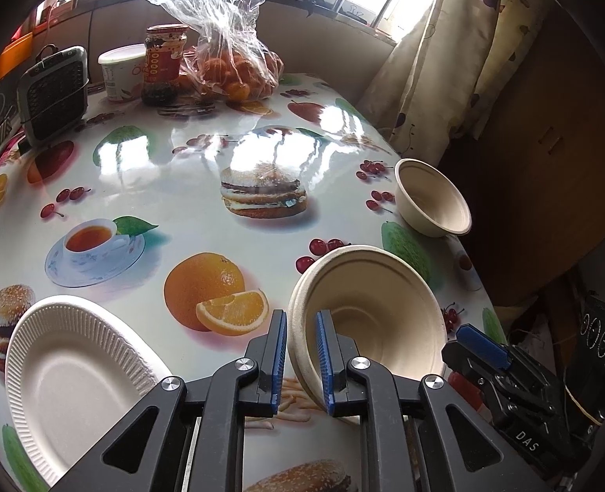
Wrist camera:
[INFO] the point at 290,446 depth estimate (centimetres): 12.8
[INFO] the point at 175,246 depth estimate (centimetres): 18.1
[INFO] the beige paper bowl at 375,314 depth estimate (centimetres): 18.8
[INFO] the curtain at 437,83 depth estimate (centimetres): 40.4
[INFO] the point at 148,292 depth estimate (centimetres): 15.3
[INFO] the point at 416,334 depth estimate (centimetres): 16.9
